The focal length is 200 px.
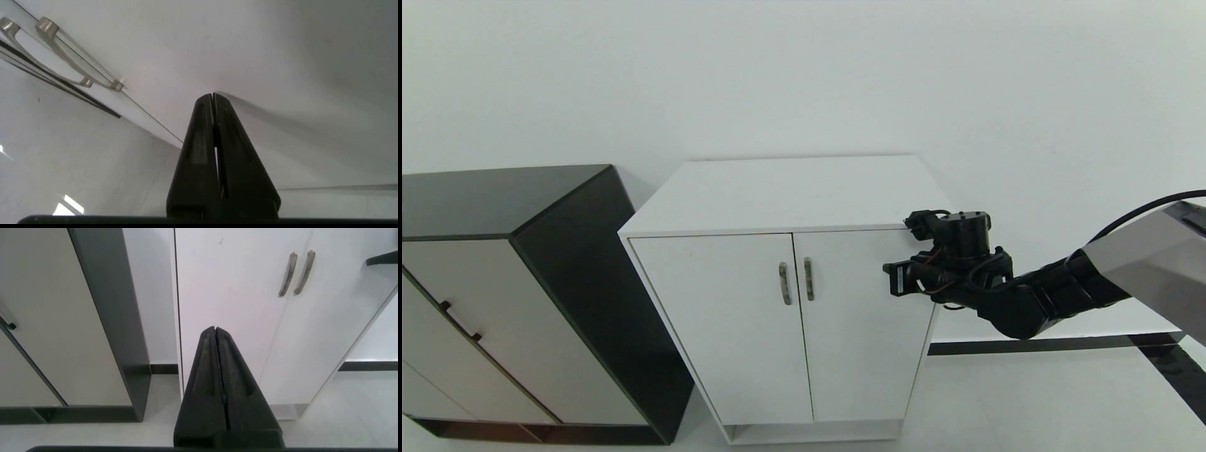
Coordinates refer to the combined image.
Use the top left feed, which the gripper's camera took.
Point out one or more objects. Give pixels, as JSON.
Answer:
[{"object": "handles", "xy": [46, 28]}]

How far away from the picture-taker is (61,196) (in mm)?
971

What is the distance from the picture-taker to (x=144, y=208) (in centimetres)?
84.2
